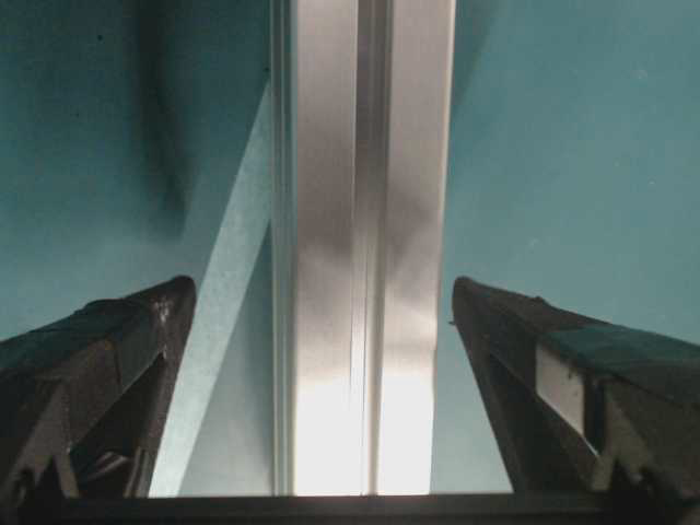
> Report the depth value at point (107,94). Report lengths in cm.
about 16.4 centimeters
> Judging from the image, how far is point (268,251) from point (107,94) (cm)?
about 5.4 centimeters
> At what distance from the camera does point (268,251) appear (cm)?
about 18.0 centimeters
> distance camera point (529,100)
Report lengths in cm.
about 17.7 centimeters
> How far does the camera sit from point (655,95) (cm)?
about 18.2 centimeters
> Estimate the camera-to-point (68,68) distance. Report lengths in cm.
about 16.1 centimeters
